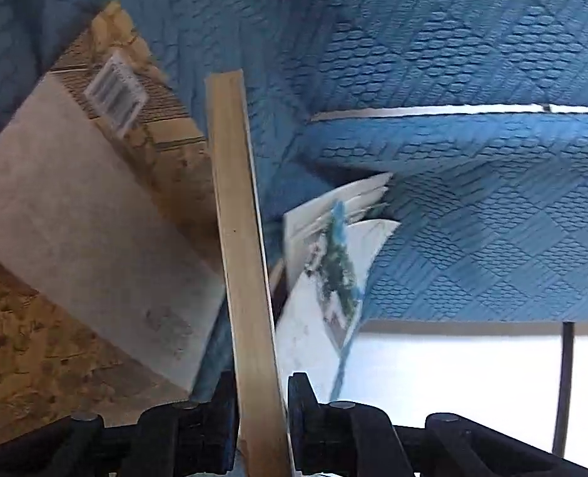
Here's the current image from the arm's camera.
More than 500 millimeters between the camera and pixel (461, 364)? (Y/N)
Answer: Y.
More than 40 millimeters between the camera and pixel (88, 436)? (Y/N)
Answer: Y.
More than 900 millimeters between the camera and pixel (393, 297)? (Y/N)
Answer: N.
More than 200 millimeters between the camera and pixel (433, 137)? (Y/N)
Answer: Y.
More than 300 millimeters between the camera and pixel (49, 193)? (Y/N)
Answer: N.
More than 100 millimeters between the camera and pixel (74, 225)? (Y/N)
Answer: Y.
